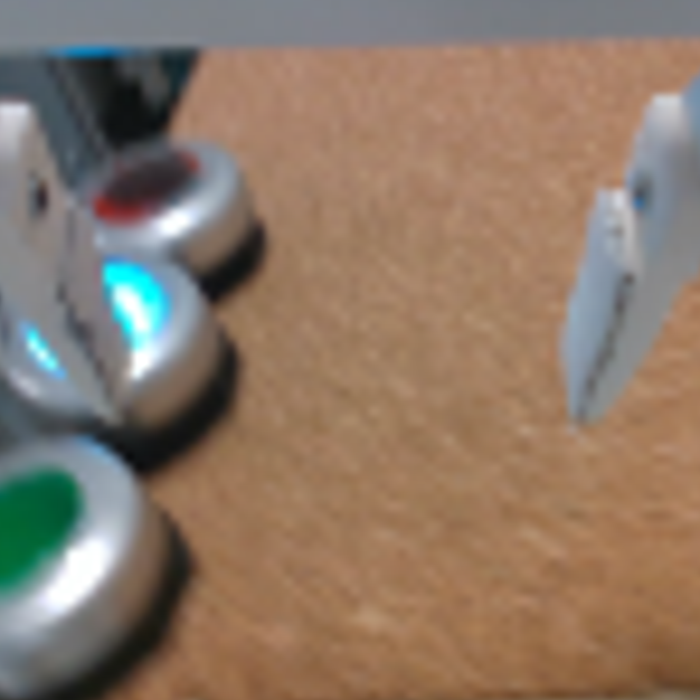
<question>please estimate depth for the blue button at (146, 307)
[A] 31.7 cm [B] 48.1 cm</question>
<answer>[A] 31.7 cm</answer>
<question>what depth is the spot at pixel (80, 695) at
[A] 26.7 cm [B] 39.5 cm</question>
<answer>[A] 26.7 cm</answer>
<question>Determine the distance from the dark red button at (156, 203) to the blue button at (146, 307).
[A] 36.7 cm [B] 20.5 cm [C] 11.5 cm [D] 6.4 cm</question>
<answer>[D] 6.4 cm</answer>
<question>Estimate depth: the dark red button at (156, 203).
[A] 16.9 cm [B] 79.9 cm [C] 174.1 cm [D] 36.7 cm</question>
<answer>[D] 36.7 cm</answer>
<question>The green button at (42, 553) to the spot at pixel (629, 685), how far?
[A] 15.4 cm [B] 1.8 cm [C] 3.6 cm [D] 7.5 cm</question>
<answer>[A] 15.4 cm</answer>
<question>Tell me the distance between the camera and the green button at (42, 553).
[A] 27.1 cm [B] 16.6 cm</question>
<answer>[A] 27.1 cm</answer>
